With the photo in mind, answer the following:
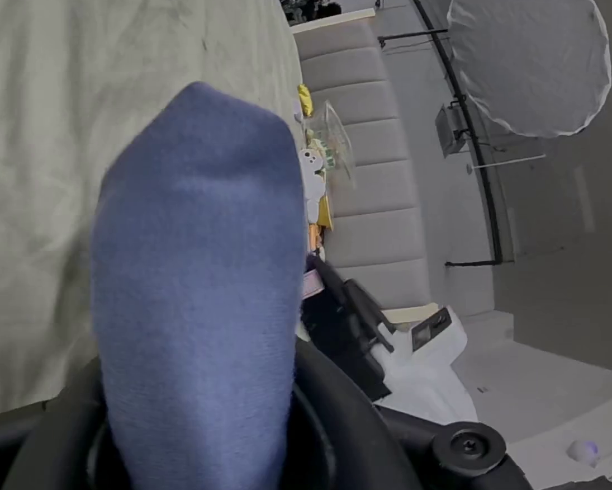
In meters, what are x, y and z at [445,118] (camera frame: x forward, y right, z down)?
(6.187, 3.128, -2.464)

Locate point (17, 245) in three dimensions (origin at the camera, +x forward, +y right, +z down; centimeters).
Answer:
(7.6, -9.3, 0.5)

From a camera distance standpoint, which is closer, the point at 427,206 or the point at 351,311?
the point at 351,311

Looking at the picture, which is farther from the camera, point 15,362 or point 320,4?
point 320,4

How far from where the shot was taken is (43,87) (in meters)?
0.079

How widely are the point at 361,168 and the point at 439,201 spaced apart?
615.8 centimetres

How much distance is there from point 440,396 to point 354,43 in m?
1.247

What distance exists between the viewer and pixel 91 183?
11.2 centimetres

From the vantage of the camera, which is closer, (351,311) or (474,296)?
(351,311)

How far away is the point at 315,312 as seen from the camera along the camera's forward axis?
248 millimetres

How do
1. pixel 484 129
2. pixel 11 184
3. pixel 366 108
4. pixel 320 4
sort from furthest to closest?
pixel 484 129 > pixel 320 4 > pixel 366 108 > pixel 11 184

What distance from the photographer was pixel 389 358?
22.9 centimetres

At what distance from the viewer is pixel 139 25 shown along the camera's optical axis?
0.141m

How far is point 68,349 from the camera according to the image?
0.321 feet

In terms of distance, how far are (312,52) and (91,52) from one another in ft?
4.011

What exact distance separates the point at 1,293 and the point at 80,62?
10.5 centimetres

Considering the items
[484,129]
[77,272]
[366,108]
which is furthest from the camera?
[484,129]

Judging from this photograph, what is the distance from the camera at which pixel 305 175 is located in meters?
0.789

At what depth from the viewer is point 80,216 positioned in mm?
106

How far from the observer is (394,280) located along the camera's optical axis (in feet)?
3.337

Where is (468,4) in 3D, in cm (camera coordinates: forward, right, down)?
(105.6, 81.5, -97.2)

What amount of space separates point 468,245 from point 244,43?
702.8cm

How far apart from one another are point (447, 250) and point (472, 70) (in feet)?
18.873
